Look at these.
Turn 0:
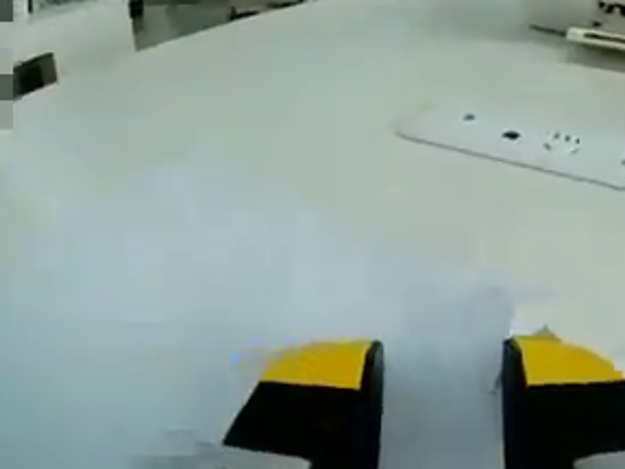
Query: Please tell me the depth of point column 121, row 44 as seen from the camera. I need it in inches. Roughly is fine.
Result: Along the camera's viewing axis, point column 121, row 44 is 68in out.
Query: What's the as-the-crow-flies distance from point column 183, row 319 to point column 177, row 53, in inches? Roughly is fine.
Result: The vector from point column 183, row 319 to point column 177, row 53 has a length of 18in.
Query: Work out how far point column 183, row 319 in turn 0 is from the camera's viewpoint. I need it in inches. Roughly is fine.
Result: From where the picture was taken, point column 183, row 319 in turn 0 is about 6in away.
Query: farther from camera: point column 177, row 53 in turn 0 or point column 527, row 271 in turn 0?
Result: Of point column 177, row 53 in turn 0 and point column 527, row 271 in turn 0, the one sitting further away is point column 177, row 53 in turn 0.
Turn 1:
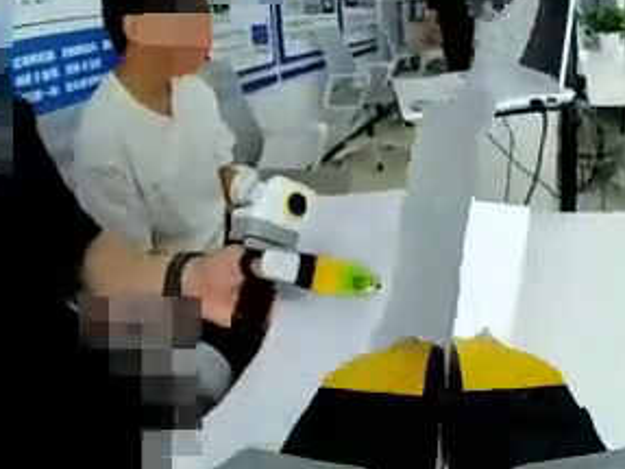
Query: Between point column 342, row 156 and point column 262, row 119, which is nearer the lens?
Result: Of point column 262, row 119 and point column 342, row 156, the lower depth value goes to point column 262, row 119.
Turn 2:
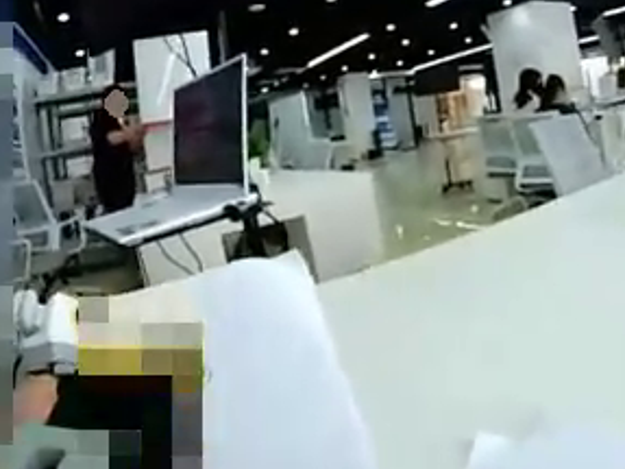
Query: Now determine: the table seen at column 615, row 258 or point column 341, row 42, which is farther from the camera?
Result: Ranking the table seen at column 615, row 258 and point column 341, row 42 by depth, the farther comes out as point column 341, row 42.
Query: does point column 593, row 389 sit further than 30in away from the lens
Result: no
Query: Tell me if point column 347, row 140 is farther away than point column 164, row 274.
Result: yes
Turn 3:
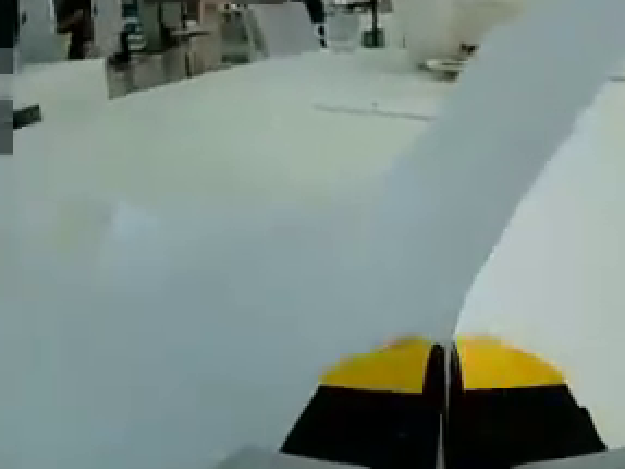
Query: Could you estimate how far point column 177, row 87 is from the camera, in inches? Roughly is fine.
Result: The range from the camera to point column 177, row 87 is 32in.
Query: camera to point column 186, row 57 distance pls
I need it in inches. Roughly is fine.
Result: From where the picture was taken, point column 186, row 57 is about 198in away.
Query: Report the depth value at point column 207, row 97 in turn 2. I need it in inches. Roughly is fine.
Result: In camera coordinates, point column 207, row 97 in turn 2 has a depth of 34in.
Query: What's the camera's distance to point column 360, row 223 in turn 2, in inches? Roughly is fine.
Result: Along the camera's viewing axis, point column 360, row 223 in turn 2 is 90in out.
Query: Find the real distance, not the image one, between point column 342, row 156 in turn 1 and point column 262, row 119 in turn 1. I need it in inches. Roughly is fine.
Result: Between point column 342, row 156 in turn 1 and point column 262, row 119 in turn 1, the distance is 36in.
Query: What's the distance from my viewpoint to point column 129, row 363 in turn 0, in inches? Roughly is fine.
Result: In camera coordinates, point column 129, row 363 in turn 0 has a depth of 6in.
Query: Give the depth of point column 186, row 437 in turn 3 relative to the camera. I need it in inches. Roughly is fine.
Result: The camera is separated from point column 186, row 437 in turn 3 by 5in.
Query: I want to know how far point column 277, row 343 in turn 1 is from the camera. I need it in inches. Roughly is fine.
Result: From the lens, point column 277, row 343 in turn 1 is about 16in away.
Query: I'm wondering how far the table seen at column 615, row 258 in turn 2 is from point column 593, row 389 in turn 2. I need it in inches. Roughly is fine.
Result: Straight-line distance, point column 593, row 389 in turn 2 to the table seen at column 615, row 258 in turn 2: 12in.
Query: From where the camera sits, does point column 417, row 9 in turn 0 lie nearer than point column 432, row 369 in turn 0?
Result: no
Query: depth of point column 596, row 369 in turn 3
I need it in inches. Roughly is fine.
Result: Relative to the camera, point column 596, row 369 in turn 3 sits at a depth of 5in.
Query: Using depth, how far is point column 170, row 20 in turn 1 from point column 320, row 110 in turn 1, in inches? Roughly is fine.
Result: The straight-line distance between point column 170, row 20 in turn 1 and point column 320, row 110 in turn 1 is 99in.
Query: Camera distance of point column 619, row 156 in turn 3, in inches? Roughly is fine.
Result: Measured from the camera, point column 619, row 156 in turn 3 is 11in away.
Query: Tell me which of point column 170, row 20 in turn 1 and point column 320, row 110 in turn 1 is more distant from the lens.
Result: Looking at point column 170, row 20 in turn 1 and point column 320, row 110 in turn 1, the one further back is point column 320, row 110 in turn 1.
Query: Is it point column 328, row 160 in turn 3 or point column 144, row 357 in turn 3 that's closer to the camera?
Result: Checking point column 328, row 160 in turn 3 against point column 144, row 357 in turn 3, the one with less depth is point column 144, row 357 in turn 3.
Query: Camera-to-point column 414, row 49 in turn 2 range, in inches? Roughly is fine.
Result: The estimated depth of point column 414, row 49 in turn 2 from the camera is 196in.
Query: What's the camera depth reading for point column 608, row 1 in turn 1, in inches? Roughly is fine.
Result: Relative to the camera, point column 608, row 1 in turn 1 sits at a depth of 95in.
